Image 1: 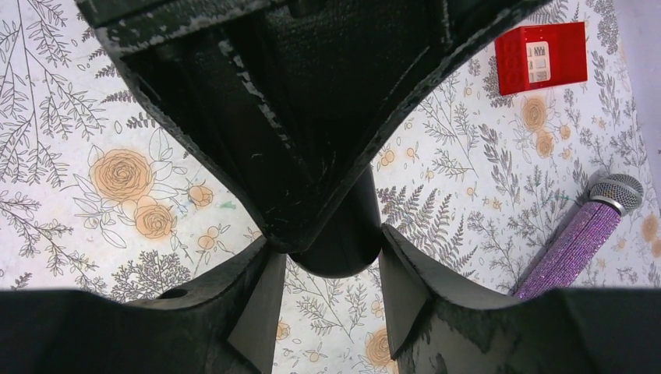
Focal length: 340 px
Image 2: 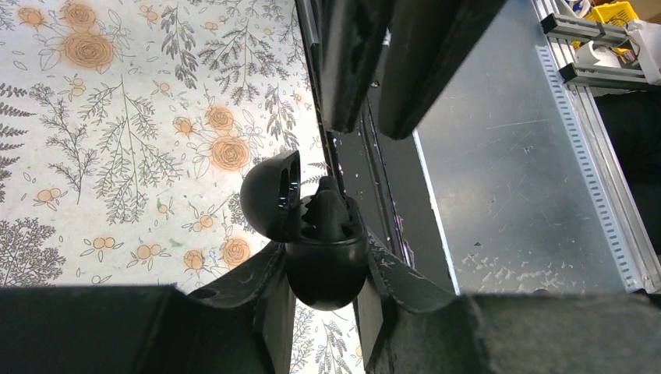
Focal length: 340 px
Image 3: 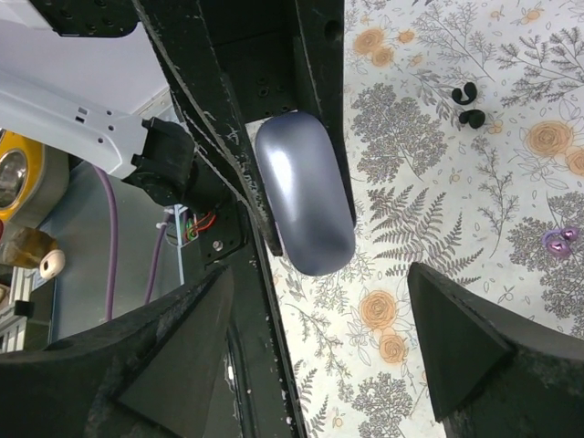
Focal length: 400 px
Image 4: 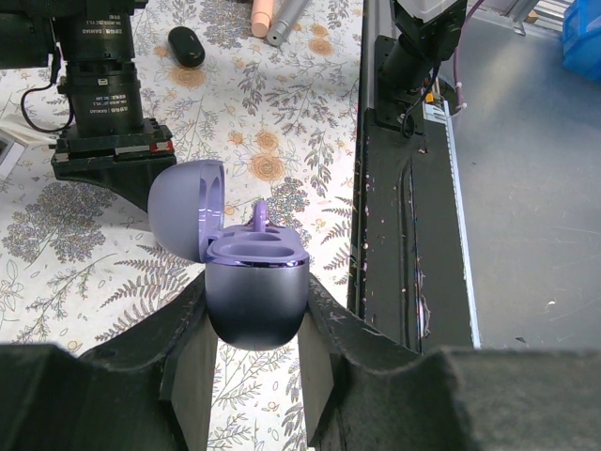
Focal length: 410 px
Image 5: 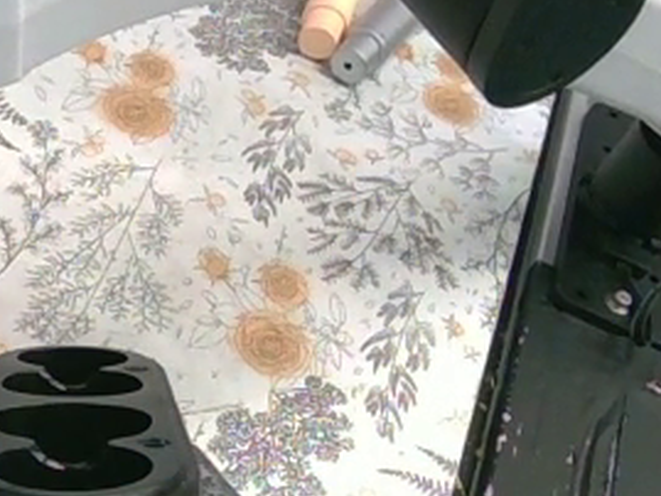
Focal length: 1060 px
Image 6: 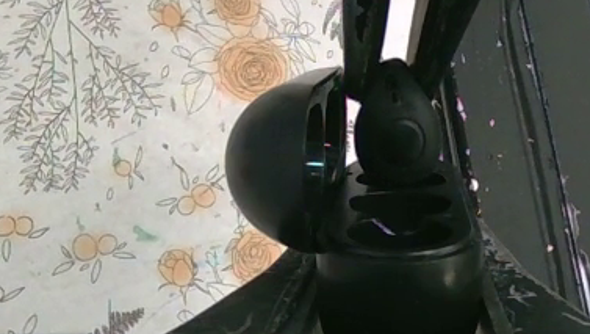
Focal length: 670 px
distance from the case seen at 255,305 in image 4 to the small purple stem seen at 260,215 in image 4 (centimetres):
4.1
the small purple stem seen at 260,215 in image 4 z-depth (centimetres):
13.1
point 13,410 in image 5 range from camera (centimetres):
11.1
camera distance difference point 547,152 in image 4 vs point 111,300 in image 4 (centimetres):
28.0
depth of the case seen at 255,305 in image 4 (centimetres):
9.6
